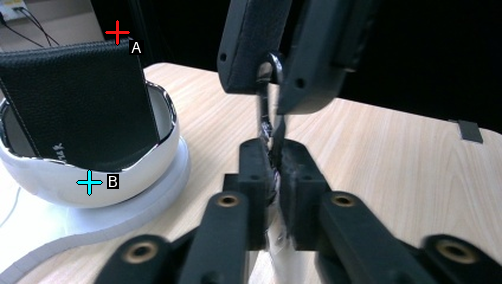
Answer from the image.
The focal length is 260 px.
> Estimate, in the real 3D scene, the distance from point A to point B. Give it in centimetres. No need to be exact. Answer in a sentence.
A straight line from point A to point B would be 119 centimetres long.
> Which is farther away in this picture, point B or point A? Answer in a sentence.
Between point B and point A, the greater distance from the camera belongs to point A.
